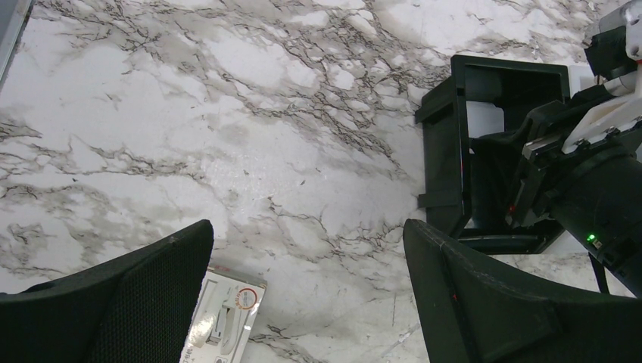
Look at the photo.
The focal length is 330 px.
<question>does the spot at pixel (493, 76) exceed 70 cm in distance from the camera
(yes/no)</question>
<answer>no</answer>
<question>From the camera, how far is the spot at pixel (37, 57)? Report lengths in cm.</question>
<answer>Close to 29.0 cm.</answer>
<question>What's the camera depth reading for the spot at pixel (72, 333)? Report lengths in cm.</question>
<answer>Estimated at 6.4 cm.</answer>
